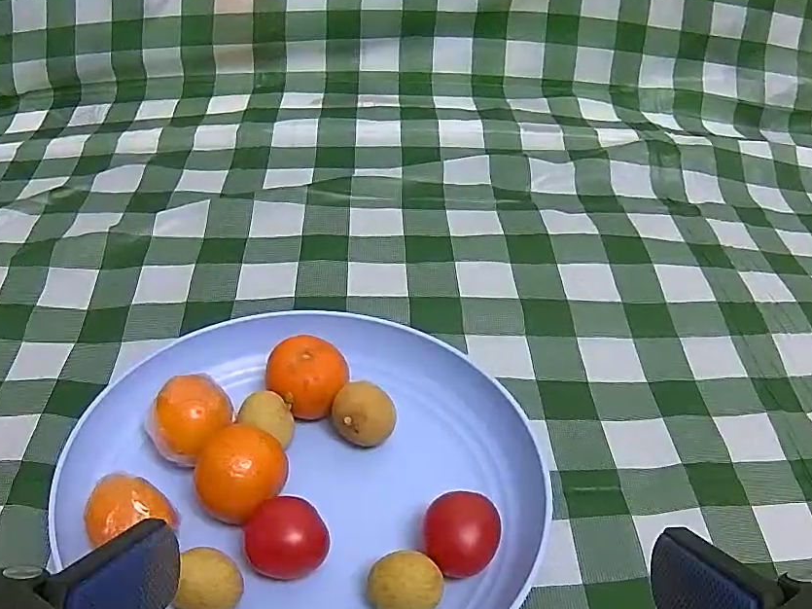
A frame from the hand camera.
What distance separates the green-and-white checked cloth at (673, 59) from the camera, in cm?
57.1 centimetres
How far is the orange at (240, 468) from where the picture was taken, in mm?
264 millimetres
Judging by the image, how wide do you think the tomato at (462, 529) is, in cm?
2.8 centimetres
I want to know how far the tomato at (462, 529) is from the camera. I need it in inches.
10.2 inches
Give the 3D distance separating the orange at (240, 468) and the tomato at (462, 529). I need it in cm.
8.5 centimetres
